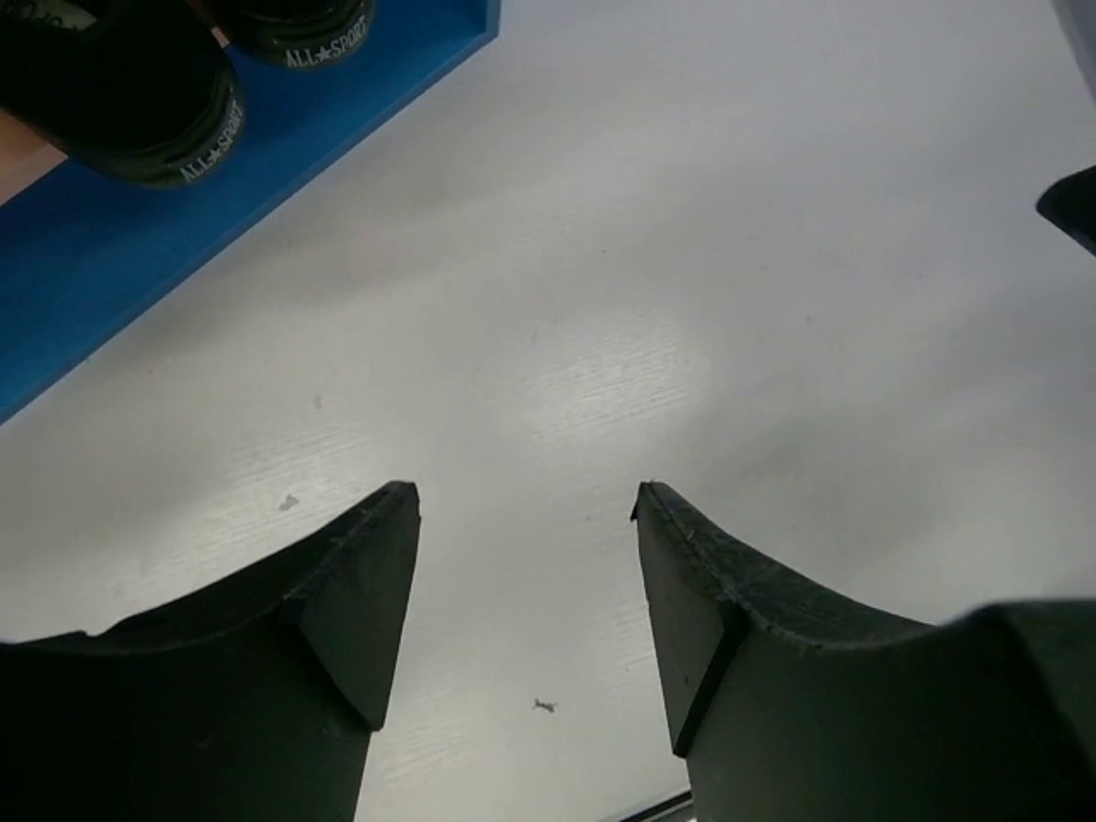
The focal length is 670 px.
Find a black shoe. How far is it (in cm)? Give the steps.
Pixel: (283, 33)
Endpoints: (226, 35), (365, 35)
Apparent size = 365 - 226 = 139 px
Physical size: about 5.1 cm
Distance = focal length * physical size / apparent size = 670 * 5.1 / 139 = 24.6 cm
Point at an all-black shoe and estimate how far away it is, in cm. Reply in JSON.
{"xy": [124, 81], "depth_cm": 21.1}
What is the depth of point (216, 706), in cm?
6.2
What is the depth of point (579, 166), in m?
0.431
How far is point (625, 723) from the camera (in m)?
0.386
